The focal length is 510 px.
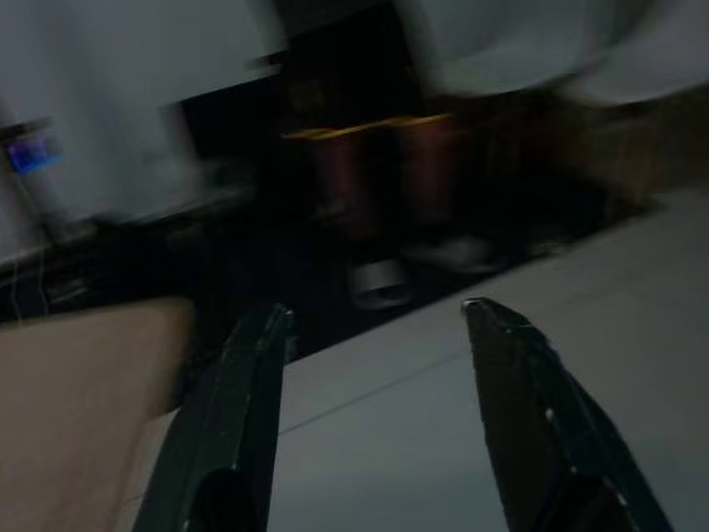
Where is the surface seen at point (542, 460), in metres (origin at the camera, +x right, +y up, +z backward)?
(0.027, -0.028, -0.074)

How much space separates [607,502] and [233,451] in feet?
0.16

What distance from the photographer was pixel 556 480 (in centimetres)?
7.1

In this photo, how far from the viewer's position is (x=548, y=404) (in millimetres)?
75

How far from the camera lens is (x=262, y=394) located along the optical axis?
0.08m

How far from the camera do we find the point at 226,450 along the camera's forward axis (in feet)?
0.22

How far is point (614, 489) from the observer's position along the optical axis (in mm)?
65

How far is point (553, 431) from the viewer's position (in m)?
0.07

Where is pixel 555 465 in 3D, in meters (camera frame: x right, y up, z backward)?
(0.028, -0.028, -0.071)

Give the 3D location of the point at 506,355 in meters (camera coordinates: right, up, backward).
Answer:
(0.027, -0.016, -0.090)

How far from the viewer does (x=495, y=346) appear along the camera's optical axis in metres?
0.10

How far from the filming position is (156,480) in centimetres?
6.7

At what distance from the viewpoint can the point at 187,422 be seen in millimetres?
72
